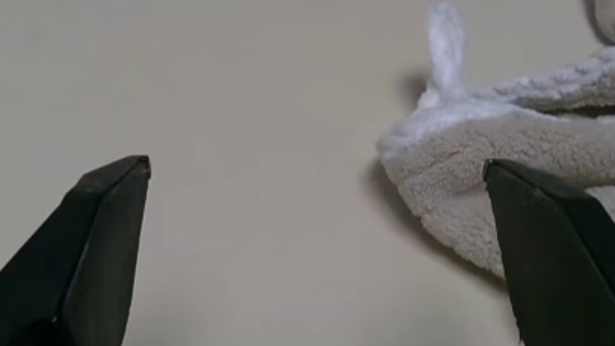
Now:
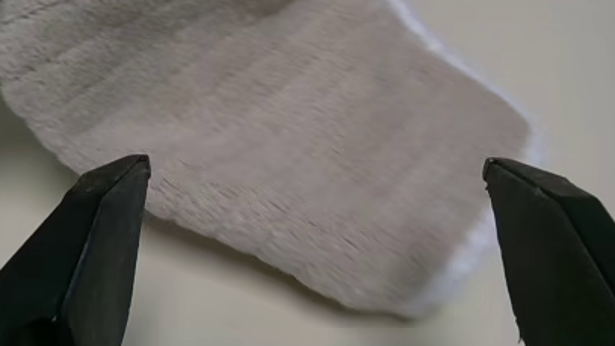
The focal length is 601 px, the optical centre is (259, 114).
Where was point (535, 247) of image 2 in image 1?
on the gripper
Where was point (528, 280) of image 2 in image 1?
on the gripper
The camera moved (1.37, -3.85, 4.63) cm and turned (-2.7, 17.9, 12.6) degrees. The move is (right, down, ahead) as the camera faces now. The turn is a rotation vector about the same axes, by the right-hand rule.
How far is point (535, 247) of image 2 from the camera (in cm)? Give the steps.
In image 1: it moves with the camera, so can't triangulate
Depth ≈ 9.9 cm
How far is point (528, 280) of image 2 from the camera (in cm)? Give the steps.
In image 1: it moves with the camera, so can't triangulate
Depth ≈ 10.1 cm
